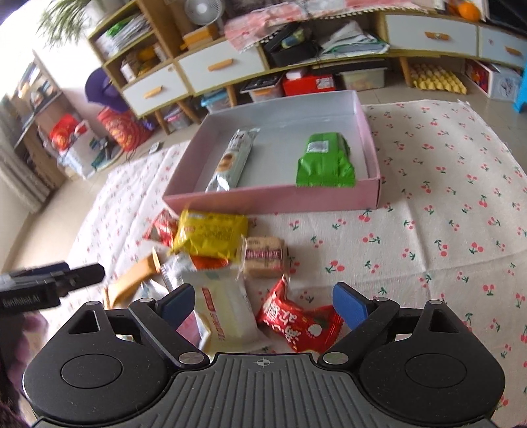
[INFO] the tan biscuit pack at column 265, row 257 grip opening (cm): 4.1
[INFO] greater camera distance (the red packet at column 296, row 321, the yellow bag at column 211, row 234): yellow bag
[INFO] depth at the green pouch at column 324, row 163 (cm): 22.3
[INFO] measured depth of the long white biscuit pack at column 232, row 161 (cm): 30.9
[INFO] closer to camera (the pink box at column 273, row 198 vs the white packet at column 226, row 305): white packet
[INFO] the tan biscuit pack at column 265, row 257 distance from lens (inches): 9.0
